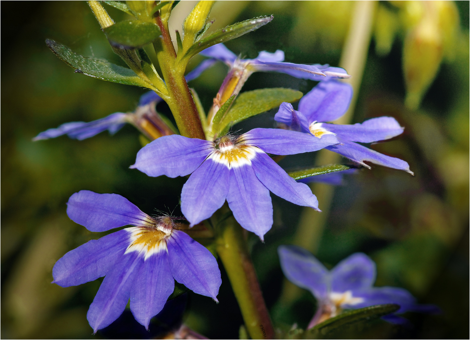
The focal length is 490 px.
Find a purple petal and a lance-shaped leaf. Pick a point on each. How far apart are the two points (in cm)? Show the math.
Purple petal: pixel (287, 140), depth: about 7.4 cm
Lance-shaped leaf: pixel (96, 67), depth: about 7.9 cm
Gap in the image plane: about 3.2 cm
Depth gap = 7.9 - 7.4 = 0.5 cm
Total distance = sqrt(gap in the image plane^2 + depth gap^2) = sqrt(3.2^2 + 0.5^2) = 3.2 cm
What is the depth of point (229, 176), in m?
0.07
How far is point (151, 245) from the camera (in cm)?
8.1
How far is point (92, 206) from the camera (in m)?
0.08
